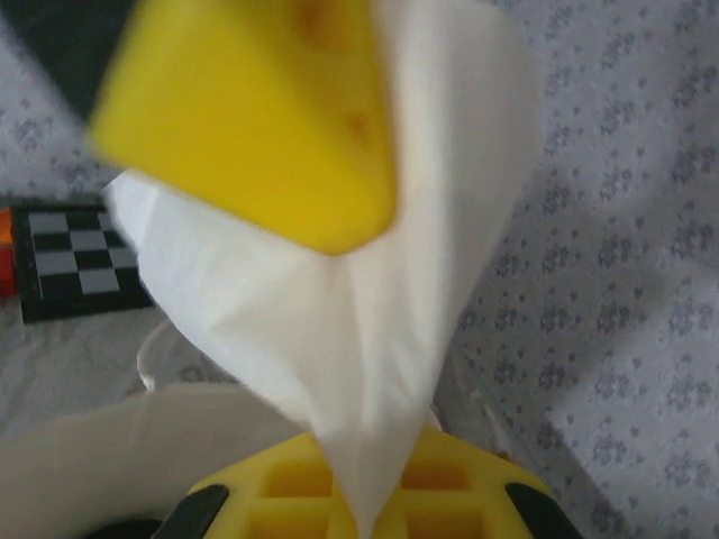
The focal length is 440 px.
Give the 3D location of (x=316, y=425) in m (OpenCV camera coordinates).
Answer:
(-0.007, 0.023, 0.065)

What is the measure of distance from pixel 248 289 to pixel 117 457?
22.0 cm

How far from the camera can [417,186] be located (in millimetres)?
63

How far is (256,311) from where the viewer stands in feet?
0.24

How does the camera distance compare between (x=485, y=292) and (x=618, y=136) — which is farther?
(x=485, y=292)

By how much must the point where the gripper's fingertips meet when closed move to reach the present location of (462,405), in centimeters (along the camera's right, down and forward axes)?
(15.4, 17.3, 57.6)

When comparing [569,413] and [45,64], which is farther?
[569,413]

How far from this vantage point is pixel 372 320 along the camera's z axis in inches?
2.58

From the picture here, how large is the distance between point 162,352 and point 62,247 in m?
0.19

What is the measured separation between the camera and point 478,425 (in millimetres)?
652

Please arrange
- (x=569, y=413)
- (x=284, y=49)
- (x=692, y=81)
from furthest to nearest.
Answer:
(x=569, y=413) → (x=692, y=81) → (x=284, y=49)

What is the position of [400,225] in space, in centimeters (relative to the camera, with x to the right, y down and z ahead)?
(0.6, -0.7, 6.4)

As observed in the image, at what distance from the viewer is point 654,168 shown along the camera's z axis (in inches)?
20.81

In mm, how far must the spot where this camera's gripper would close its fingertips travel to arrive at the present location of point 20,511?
230

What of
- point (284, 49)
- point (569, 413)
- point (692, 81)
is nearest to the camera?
point (284, 49)

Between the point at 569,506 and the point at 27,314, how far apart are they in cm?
74.5

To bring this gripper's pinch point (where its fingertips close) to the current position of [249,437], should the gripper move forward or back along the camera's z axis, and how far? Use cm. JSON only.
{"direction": "forward", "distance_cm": 18.7}

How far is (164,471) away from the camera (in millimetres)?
268

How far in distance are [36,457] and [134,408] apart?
0.04m

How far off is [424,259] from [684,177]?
0.58 meters

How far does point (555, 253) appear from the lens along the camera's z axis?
640 mm

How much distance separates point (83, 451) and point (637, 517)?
24.14 inches

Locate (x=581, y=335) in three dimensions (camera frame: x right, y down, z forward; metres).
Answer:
(0.304, 0.090, 0.603)

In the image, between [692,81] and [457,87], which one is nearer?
[457,87]

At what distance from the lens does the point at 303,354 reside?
0.222 ft

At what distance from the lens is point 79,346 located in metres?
0.51

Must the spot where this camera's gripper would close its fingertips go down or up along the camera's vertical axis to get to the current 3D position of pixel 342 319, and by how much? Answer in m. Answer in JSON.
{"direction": "up", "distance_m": 0.028}
